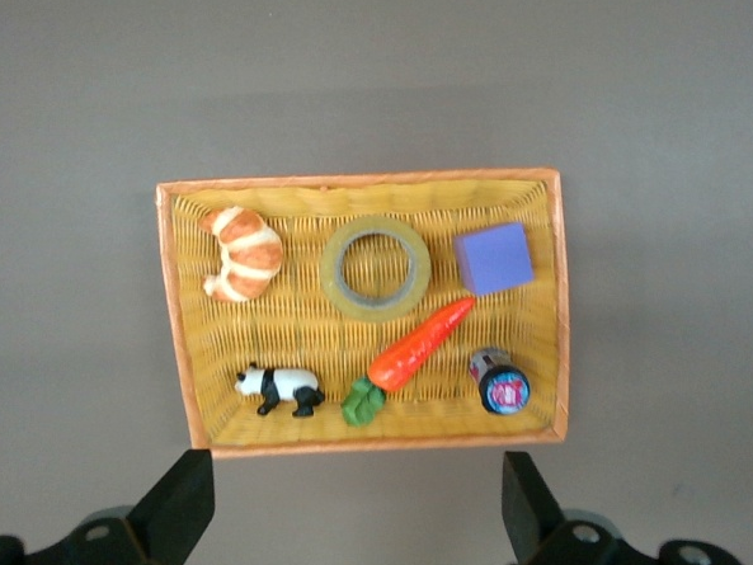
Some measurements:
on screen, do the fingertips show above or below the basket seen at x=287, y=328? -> The fingertips appear below the basket seen at x=287, y=328 in the camera image.
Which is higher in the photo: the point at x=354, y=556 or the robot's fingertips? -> In the photo, the robot's fingertips appear higher than the point at x=354, y=556.
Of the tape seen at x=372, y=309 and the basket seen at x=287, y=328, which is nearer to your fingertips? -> The tape, it's closer.
